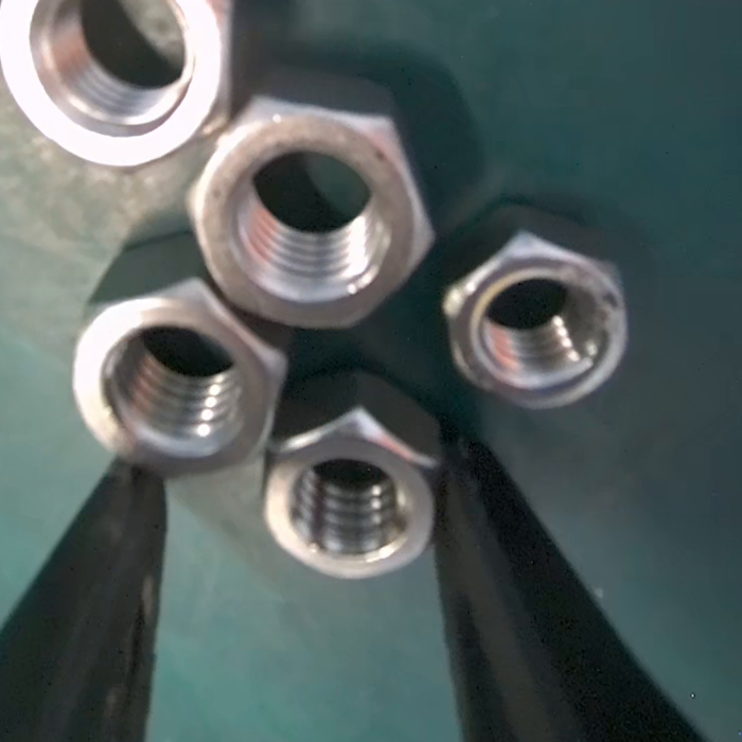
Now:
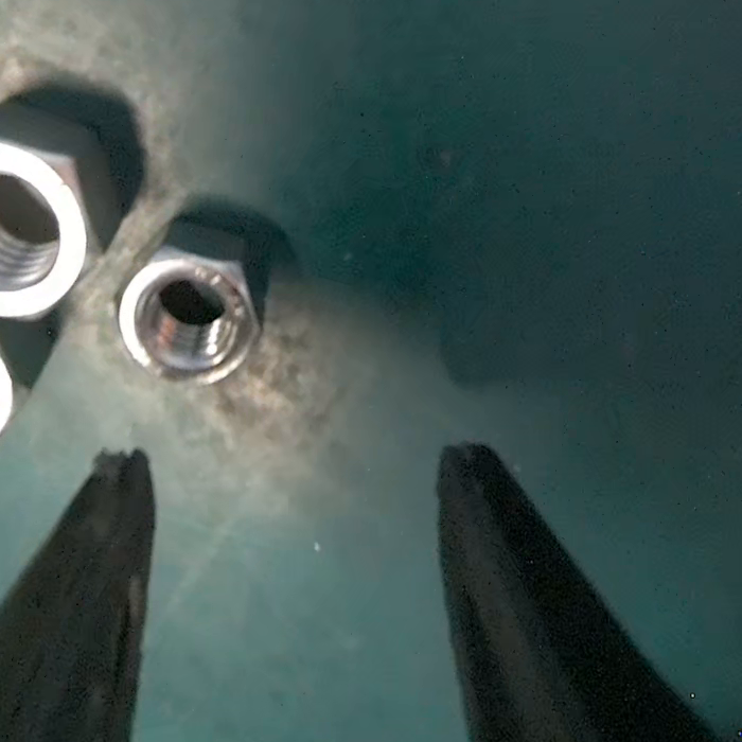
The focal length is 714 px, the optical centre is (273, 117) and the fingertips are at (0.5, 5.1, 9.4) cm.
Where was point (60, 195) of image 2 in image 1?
[381, 169]
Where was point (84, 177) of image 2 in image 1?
[402, 150]
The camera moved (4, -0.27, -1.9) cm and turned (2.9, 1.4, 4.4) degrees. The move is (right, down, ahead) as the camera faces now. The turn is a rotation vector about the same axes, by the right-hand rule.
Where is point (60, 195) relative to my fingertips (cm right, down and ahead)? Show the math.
In image 1: (381, 169)
Lens distortion: small
Without the rotation = (381, 169) rotated by (-2.9, -1.4, -4.4) degrees = (369, 197)
Disparity in x = 369 - 60 = 309 px
Pixels from centre = 369 - 273 = 96 px
Depth = (focal length * move right - pixels from centre * move ahead) / disparity = (714 * 4 - 96 * (-1.9)) / 309 = (2856 - (-182.4)) / 309 = 3038.4 / 309 = 9.8 cm
Right of the camera = (x - centre x) * depth / focal length = (60 - 273) * 9.8 / 714 = -2.9 cm
Down from the camera = (y - centre y) * depth / focal length = (195 - 117) * 9.8 / 714 = 1.1 cm
From the fingertips = (right, down, depth) - fingertips = (-2.9, 1.1, 9.8) - (0.5, 5.1, 9.4) = (-3.4, -4.0, 0.4) cm
Would the fingertips close on that exact spot? no
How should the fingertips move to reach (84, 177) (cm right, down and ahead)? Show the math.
In image 1: (402, 150)
Lens distortion: small
Without the rotation = (402, 150) rotated by (-2.9, -1.4, -4.4) degrees = (388, 177)
Disparity in x = 388 - 84 = 304 px
Pixels from centre = 388 - 273 = 115 px
Depth = (focal length * move right - pixels from centre * move ahead) / disparity = (714 * 4 - 115 * (-1.9)) / 304 = (2856 - (-218.5)) / 304 = 3074.5 / 304 = 10.1 cm
Right of the camera = (x - centre x) * depth / focal length = (84 - 273) * 10.1 / 714 = -2.7 cm
Down from the camera = (y - centre y) * depth / focal length = (177 - 117) * 10.1 / 714 = 0.8 cm
From the fingertips = (right, down, depth) - fingertips = (-2.7, 0.8, 10.1) - (0.5, 5.1, 9.4) = (-3.2, -4.3, 0.7) cm
Would the fingertips close on that exact spot? no
